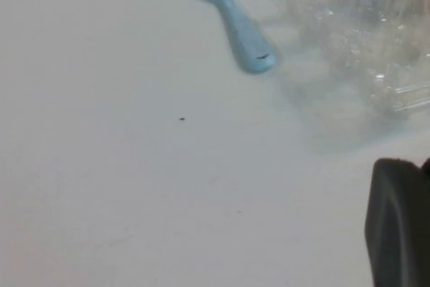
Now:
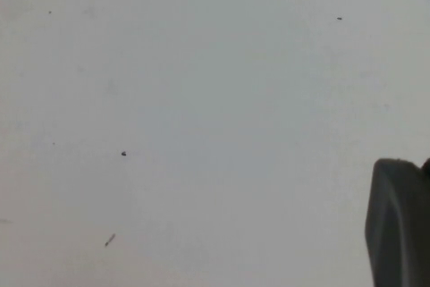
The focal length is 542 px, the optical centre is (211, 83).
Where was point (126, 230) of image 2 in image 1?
out of view
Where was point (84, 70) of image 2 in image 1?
out of view
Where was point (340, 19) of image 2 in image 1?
[182, 119]
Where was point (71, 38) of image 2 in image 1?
out of view
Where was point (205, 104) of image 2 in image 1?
[46, 253]
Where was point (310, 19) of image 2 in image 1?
[151, 124]
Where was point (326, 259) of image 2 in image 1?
out of view
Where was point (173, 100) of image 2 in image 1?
[9, 256]
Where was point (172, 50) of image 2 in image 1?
[4, 190]
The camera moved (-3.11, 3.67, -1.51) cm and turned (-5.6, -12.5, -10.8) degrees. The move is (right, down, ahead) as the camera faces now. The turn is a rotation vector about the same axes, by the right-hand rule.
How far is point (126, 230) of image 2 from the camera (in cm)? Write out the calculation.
Same point in image 1: out of view, so can't triangulate
Depth ≈ 26.7 cm
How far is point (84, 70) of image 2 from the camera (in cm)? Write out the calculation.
Same point in image 1: out of view, so can't triangulate
Depth ≈ 36.7 cm
